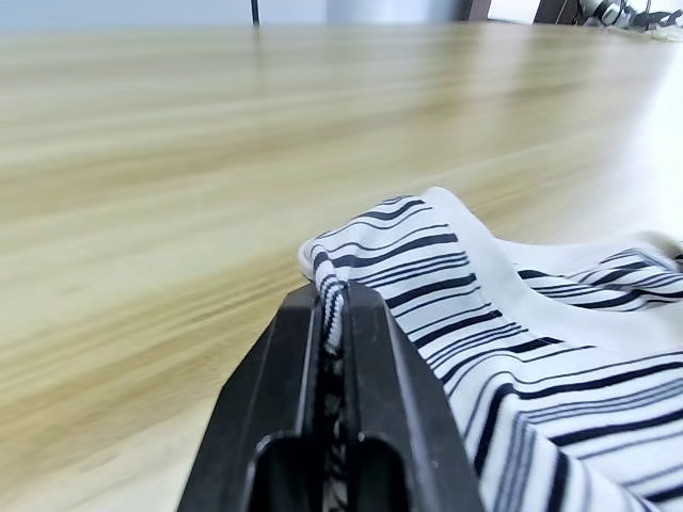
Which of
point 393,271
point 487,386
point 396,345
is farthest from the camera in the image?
point 393,271

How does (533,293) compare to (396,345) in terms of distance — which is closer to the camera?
(396,345)

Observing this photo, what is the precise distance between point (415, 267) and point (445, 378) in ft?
0.131

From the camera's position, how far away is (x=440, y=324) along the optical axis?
0.343 feet

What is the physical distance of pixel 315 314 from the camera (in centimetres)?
7.3

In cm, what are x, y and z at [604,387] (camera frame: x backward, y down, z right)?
(-9.2, 3.3, 7.4)

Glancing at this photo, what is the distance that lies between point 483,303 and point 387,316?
2.22 inches

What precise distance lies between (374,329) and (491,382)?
0.044 metres

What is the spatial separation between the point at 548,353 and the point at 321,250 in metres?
0.079

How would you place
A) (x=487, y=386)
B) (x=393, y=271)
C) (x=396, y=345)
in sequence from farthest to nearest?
1. (x=393, y=271)
2. (x=487, y=386)
3. (x=396, y=345)

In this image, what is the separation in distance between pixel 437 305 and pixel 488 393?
32 mm

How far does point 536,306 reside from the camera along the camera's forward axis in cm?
11.3

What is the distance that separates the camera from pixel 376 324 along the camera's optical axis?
6.8cm

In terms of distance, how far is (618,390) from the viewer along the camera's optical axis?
0.091 metres

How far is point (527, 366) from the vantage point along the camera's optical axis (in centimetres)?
9.5

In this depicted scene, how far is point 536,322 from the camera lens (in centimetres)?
10.9

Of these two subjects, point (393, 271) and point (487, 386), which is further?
point (393, 271)

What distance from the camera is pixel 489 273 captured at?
0.118m

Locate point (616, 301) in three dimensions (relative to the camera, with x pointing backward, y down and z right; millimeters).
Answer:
(-120, 10, 101)

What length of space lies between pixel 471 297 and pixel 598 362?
0.133 ft

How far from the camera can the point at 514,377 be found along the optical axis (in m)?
0.091

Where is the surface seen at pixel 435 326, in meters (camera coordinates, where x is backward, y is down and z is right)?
(-0.104, 0.017, 0.030)

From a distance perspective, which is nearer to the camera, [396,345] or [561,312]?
[396,345]
